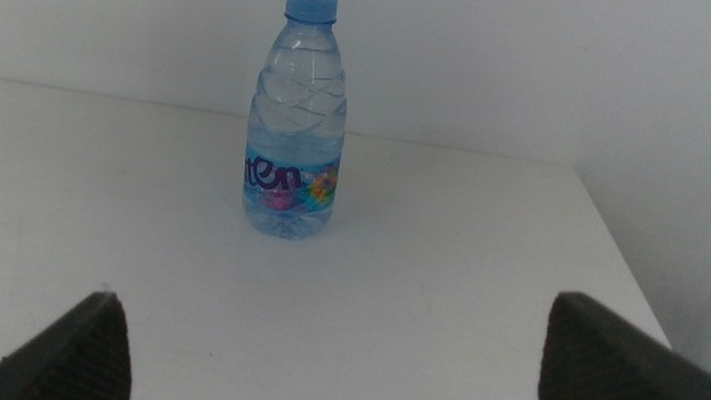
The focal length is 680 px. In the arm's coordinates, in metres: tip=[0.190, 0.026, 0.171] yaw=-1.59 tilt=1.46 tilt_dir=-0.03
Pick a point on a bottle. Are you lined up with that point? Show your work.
Bottle: at (298, 104)
Going straight down, the gripper lands: below the image
Offset right in the image ≈ 0.001 m
Offset up in the image ≈ 0.301 m
Image right, in the arm's axes = (cos(yaw), sin(yaw)) = (cos(-1.59), sin(-1.59)) = (-0.019, -1.000)
Image up, in the arm's axes = (-sin(yaw), cos(yaw)) = (1.000, -0.019)
Move = offset right × image right + offset up × image up = 0.001 × (-0.019, -1.000) + 0.301 × (1.000, -0.019) = (0.301, -0.007) m
New position = tip + move = (0.190, 0.026) + (0.301, -0.007) = (0.491, 0.019) m
Distance to move = √(0.301² + (-0.007)²) = 0.301 m
Lined up (within 0.02 m)? 0.301 ≥ 0.02, so no
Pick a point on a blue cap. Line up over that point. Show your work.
Blue cap: at (311, 3)
Going straight down, the gripper lands: below the image
Offset right in the image ≈ -0.001 m
Offset up in the image ≈ 0.306 m
Image right, in the arm's axes = (cos(yaw), sin(yaw)) = (cos(-1.59), sin(-1.59)) = (-0.019, -1.000)
Image up, in the arm's axes = (-sin(yaw), cos(yaw)) = (1.000, -0.019)
Move = offset right × image right + offset up × image up = -0.001 × (-0.019, -1.000) + 0.306 × (1.000, -0.019) = (0.306, -0.005) m
New position = tip + move = (0.190, 0.026) + (0.306, -0.005) = (0.496, 0.021) m
Distance to move = √(0.306² + (-0.005)²) = 0.306 m
Already lined up (within 0.02 m)? 0.306 ≥ 0.02, so no
